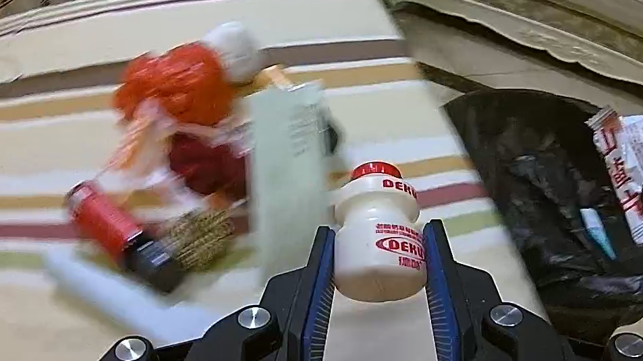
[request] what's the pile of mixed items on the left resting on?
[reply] the items are on a striped cloth.
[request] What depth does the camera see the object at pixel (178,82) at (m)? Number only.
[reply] 0.208
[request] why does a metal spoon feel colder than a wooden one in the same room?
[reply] metal conducts heat away from your hand faster than wood does.
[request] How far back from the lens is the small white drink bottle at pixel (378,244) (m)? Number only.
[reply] 0.108
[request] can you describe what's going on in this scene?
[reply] a black gripper is in front of a striped surface with a blurry jumble of objects on it, including something bright red and a pale green flat item. off to the right there's a black plastic bag-like liner with some litter in it, and a tiled floor shows behind.
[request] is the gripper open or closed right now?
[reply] closed around an object
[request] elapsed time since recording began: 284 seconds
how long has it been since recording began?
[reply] 284 seconds
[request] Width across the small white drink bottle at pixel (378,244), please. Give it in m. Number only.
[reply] 0.024
